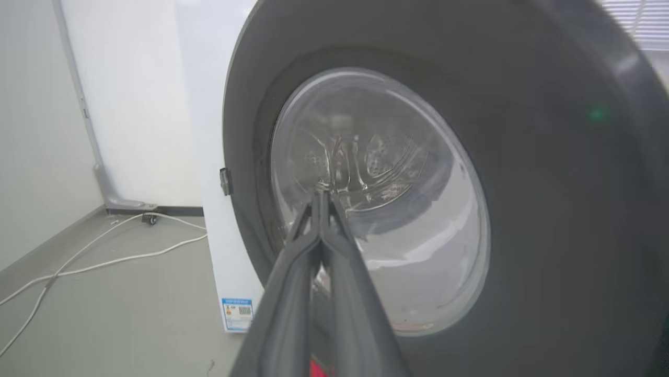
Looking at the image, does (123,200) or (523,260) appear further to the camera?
(123,200)

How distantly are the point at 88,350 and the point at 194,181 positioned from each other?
0.64 m

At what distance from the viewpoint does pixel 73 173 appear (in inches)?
36.16

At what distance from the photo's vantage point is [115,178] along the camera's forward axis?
3.478ft

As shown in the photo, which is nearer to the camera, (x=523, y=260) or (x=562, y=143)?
(x=562, y=143)

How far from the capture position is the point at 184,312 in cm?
69.7

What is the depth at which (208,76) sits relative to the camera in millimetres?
390

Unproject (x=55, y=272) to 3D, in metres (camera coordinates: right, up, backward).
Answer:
(-0.915, -0.302, -0.800)

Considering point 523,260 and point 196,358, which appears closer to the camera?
point 523,260

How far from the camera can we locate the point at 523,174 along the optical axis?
144 millimetres

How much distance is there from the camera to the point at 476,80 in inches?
5.88

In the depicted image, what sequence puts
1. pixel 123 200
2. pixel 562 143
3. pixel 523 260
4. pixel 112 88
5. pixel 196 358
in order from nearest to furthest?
pixel 562 143, pixel 523 260, pixel 196 358, pixel 112 88, pixel 123 200

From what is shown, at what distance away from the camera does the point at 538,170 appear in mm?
138

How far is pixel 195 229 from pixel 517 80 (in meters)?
1.17

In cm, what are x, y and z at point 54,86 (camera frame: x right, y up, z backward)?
(-93.9, 32.2, -81.4)

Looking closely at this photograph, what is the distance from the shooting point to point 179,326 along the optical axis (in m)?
0.66

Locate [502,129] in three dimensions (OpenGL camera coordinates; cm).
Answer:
(9.9, 3.0, -14.7)

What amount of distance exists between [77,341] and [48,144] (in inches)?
25.27

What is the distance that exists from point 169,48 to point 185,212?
66.4 cm

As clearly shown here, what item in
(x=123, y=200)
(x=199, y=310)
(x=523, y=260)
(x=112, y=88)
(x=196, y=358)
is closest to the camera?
(x=523, y=260)

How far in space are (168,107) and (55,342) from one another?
2.527 feet

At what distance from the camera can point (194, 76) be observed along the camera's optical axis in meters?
0.39

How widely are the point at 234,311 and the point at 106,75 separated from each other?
3.122ft
